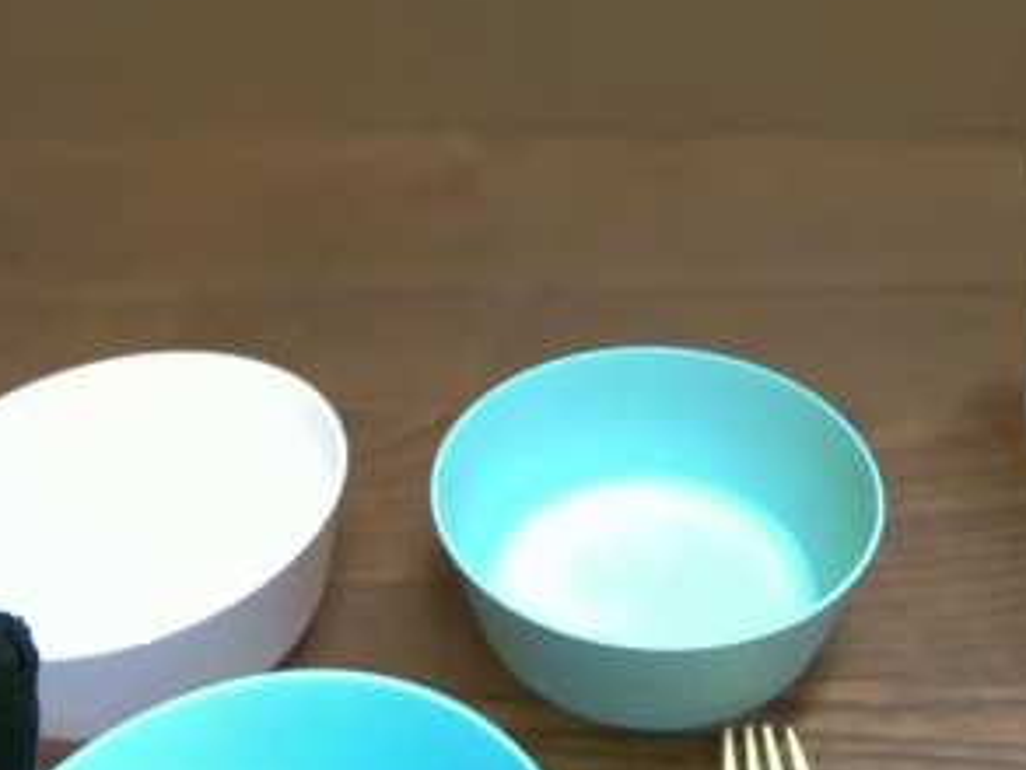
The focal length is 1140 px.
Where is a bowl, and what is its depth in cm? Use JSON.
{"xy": [656, 481], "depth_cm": 35.8}
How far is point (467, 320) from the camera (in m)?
0.456
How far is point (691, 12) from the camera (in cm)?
58.3
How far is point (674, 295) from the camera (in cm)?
47.3
